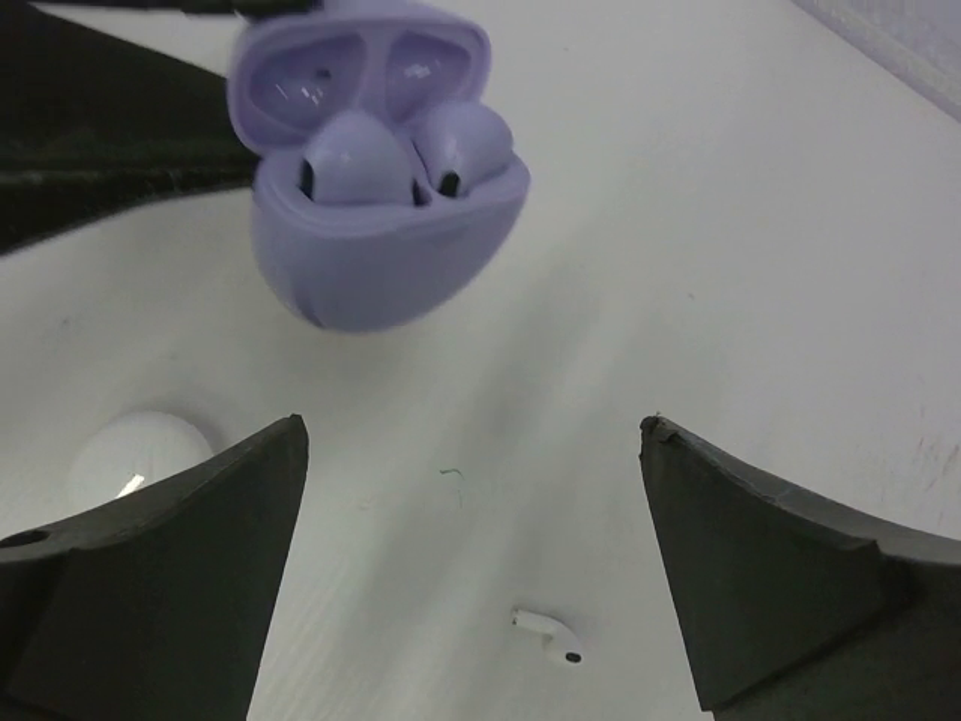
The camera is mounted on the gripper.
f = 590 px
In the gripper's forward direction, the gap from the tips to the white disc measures 36 mm.
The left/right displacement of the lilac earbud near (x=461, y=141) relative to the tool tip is 1 mm left.
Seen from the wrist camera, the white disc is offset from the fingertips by 127 mm left.
